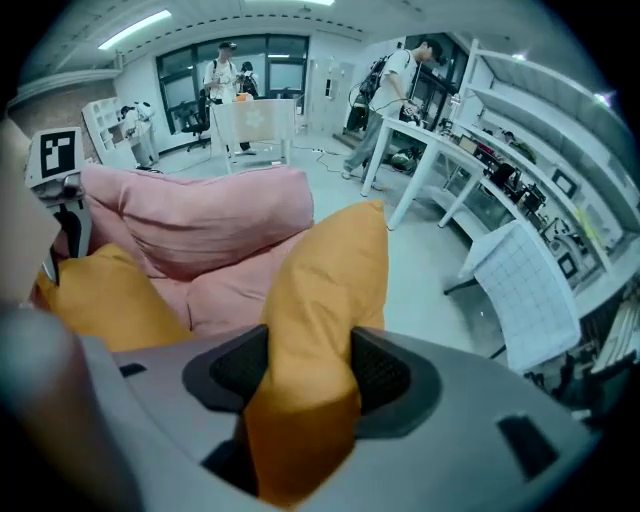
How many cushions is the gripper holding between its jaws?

The gripper is holding one cushion.

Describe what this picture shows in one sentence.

A gripper holds a cushion in front of a small sofa, in a bright room with tables, shelves and several people in the background.

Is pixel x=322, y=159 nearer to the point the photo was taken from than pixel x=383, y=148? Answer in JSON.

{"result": false}

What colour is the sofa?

The sofa is pink.

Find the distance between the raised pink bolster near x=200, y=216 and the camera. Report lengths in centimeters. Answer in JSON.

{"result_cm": 24}

